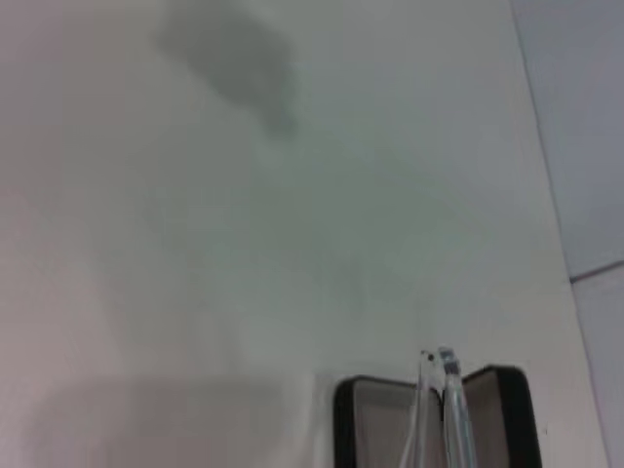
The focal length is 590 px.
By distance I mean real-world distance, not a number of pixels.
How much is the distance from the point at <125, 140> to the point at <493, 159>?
30.7 centimeters

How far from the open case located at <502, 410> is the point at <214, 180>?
17.1 centimeters

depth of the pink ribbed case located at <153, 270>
I can't tell, because I don't see any pink ribbed case.

